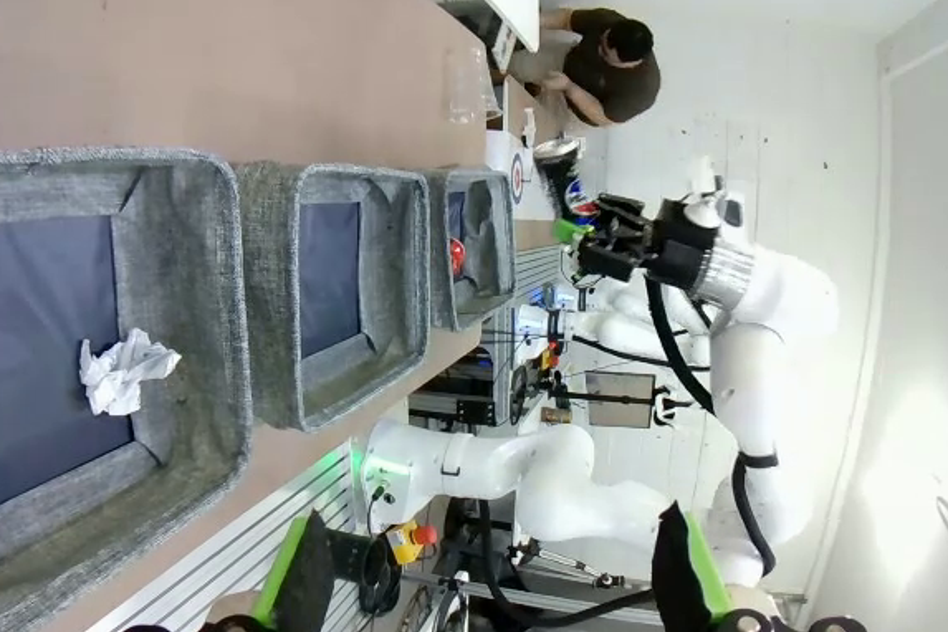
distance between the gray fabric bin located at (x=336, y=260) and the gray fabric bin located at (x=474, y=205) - 417 millimetres.
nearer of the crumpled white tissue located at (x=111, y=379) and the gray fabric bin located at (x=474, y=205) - The crumpled white tissue.
